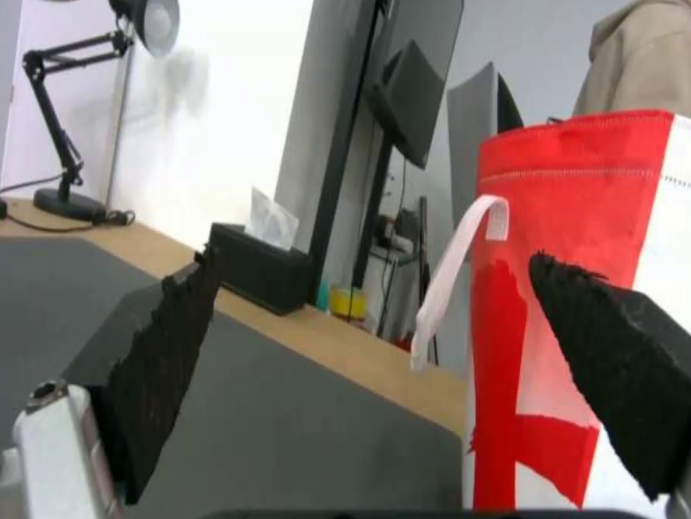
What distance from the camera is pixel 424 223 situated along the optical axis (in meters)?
2.780

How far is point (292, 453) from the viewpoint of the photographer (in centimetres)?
42.3

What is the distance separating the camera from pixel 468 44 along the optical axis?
9.311ft

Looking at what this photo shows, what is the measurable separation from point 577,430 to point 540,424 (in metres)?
0.020

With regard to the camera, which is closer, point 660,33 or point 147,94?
point 660,33

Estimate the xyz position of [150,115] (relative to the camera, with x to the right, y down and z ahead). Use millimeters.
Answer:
(-556, -306, 1089)

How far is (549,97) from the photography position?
2638mm

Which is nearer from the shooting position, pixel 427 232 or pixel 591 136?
pixel 591 136

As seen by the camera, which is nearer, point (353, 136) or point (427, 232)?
point (353, 136)

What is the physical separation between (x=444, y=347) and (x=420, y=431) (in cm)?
248.4

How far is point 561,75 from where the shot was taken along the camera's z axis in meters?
2.612

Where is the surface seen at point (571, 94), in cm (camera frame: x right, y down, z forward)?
(154.6, -84.9, 259.4)

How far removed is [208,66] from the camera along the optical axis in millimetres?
1024

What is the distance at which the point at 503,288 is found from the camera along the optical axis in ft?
0.831

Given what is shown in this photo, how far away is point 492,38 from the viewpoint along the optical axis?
2.773 m

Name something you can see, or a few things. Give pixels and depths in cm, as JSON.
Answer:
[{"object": "black tissue box", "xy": [261, 266], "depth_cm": 79.1}, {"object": "bag", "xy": [582, 216], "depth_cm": 21.7}]

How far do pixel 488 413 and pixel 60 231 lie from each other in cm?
88.7

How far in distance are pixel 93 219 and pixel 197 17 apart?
0.480m
